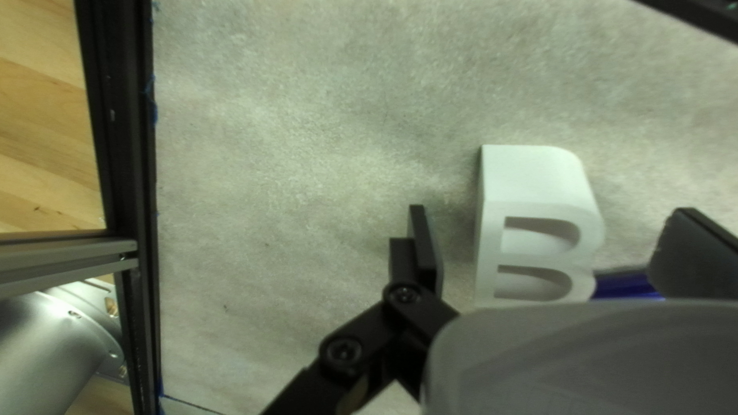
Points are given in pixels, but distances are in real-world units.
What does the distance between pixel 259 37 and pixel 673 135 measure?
0.568 ft

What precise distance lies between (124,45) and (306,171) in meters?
0.093

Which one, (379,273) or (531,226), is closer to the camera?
(531,226)

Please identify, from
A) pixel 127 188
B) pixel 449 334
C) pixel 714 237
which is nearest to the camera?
pixel 449 334

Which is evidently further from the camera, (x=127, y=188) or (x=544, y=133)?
(x=127, y=188)

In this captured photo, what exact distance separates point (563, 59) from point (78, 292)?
1.234 feet

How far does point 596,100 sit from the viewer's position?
16.3 centimetres

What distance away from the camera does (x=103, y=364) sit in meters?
0.402

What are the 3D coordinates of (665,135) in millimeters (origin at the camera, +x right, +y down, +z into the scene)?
(120, -30, 166)

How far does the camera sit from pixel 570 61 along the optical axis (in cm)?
15.5

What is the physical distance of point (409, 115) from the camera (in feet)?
0.593

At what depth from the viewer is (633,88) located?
157 millimetres

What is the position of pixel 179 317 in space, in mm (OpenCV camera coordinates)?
(-152, 88, 330)

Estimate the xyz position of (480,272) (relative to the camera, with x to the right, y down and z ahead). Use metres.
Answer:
(0.048, 0.027, 0.177)

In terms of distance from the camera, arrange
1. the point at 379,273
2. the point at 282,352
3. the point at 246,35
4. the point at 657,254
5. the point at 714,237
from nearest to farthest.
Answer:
the point at 714,237, the point at 657,254, the point at 246,35, the point at 379,273, the point at 282,352

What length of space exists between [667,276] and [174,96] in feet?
0.717

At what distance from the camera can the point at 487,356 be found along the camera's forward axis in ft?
0.236

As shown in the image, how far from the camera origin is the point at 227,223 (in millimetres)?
247

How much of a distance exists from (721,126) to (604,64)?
0.054 m

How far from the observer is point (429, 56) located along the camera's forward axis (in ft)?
0.536

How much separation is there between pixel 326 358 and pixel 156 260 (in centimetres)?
23.2

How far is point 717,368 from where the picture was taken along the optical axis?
6.7cm

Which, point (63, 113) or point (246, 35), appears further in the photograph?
point (63, 113)
